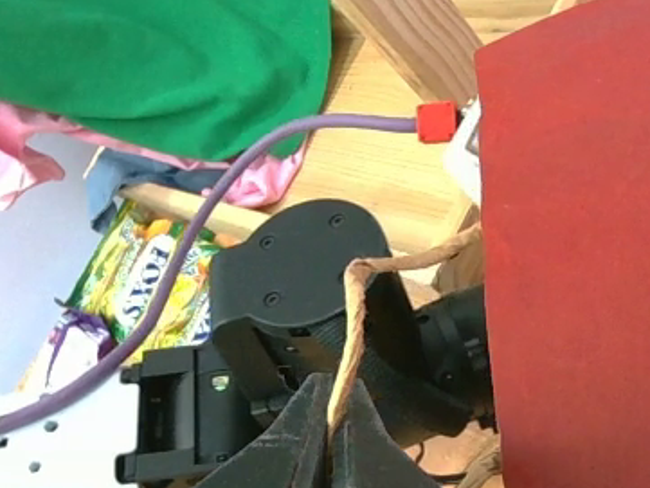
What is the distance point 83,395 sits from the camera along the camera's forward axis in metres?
0.307

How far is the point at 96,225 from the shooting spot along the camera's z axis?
0.817 meters

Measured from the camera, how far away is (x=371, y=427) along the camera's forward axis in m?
0.109

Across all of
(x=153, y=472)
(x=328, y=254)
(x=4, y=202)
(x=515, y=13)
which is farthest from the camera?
(x=4, y=202)

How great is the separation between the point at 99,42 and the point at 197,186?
0.493ft

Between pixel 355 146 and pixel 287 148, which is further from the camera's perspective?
pixel 287 148

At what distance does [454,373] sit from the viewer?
286 millimetres

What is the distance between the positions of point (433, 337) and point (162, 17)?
0.493 m

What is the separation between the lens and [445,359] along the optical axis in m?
0.287

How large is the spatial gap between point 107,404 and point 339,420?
21.7 centimetres

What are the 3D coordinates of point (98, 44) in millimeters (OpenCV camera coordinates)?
(-197, -174, 638)

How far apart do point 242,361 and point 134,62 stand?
1.514 feet

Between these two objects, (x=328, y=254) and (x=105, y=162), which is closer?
(x=328, y=254)

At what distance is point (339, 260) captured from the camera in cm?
24.4

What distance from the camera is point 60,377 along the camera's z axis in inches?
27.78

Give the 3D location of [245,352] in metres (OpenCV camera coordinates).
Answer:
(-0.028, 0.039, 0.251)

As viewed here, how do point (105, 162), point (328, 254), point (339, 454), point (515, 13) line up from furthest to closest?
point (105, 162), point (515, 13), point (328, 254), point (339, 454)

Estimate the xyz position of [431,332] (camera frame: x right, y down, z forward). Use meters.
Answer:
(0.044, 0.036, 0.284)

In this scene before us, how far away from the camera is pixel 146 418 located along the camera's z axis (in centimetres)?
30.1

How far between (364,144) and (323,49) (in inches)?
4.67

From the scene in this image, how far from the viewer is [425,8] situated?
15.11 inches

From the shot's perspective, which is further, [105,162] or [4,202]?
[105,162]

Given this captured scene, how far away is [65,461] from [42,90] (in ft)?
1.346
